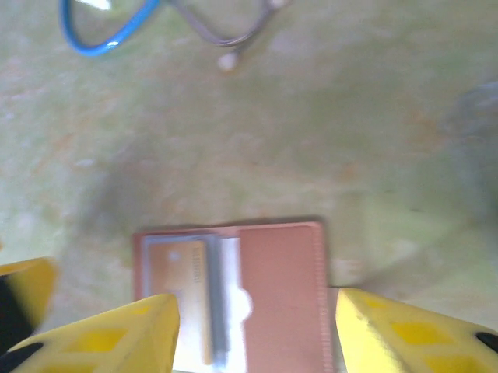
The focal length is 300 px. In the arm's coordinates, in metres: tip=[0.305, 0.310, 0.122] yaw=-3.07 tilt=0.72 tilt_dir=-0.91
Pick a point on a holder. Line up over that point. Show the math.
Holder: at (280, 295)
Going straight down, the gripper lands at: (333, 267)
Gap right in the image ≈ -0.035 m
Gap up in the image ≈ -0.020 m
Image right, in the arm's axes = (cos(yaw), sin(yaw)) = (cos(-3.07), sin(-3.07)) = (-0.997, -0.072)
Image up, in the arm's axes = (-sin(yaw), cos(yaw)) = (0.072, -0.997)
Move = gap right × image right + gap up × image up = -0.035 × (-0.997, -0.072) + (-0.020) × (0.072, -0.997) = (0.033, 0.022) m
Goal = tip + move = (0.305, 0.310) + (0.033, 0.022) = (0.338, 0.332) m
Length of the move = √(0.033² + 0.022²) = 0.040 m
Already lined up (within 0.02 m)? 0.040 ≥ 0.02, so no
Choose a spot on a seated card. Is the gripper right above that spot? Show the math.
Seated card: at (186, 284)
Going straight down, the gripper lands at: (333, 267)
Gap right in the image ≈ -0.109 m
Gap up in the image ≈ -0.014 m
Image right, in the arm's axes = (cos(yaw), sin(yaw)) = (cos(-3.07), sin(-3.07)) = (-0.997, -0.072)
Image up, in the arm's axes = (-sin(yaw), cos(yaw)) = (0.072, -0.997)
Move = gap right × image right + gap up × image up = -0.109 × (-0.997, -0.072) + (-0.014) × (0.072, -0.997) = (0.108, 0.022) m
Goal = tip + move = (0.305, 0.310) + (0.108, 0.022) = (0.413, 0.332) m
Length of the move = √(0.108² + 0.022²) = 0.110 m
Lined up (within 0.02 m)? 0.110 ≥ 0.02, so no
